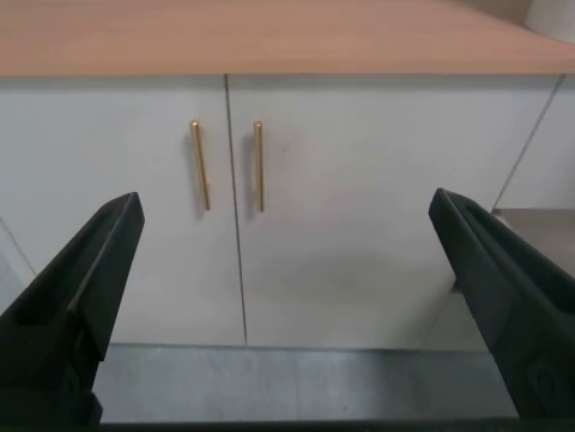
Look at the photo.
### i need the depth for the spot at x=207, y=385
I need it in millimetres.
965 millimetres

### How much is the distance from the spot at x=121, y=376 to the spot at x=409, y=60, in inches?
37.8 inches

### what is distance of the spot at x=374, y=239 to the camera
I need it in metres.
0.670 metres

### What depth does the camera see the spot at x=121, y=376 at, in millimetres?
964 millimetres

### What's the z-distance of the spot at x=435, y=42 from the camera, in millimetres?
503 millimetres

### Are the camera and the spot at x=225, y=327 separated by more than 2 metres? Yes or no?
no

